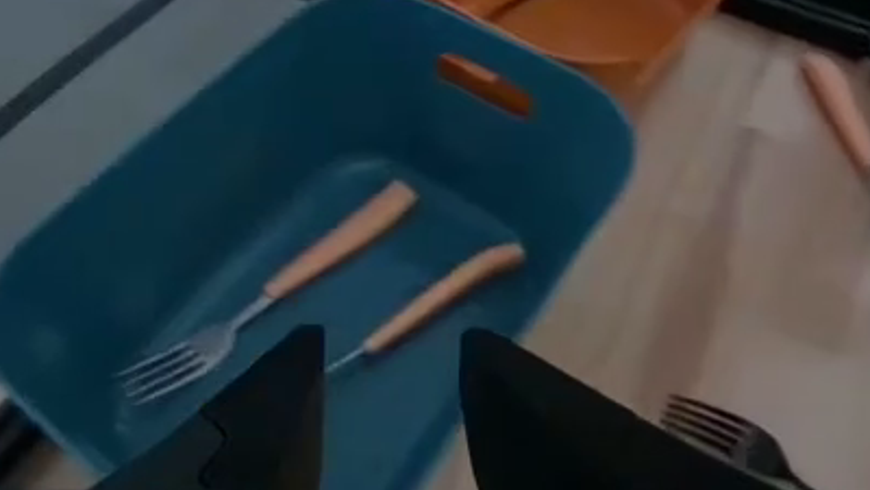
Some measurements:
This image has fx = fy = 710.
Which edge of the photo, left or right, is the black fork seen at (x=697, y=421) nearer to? Right.
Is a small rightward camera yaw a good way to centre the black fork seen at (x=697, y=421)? Yes.
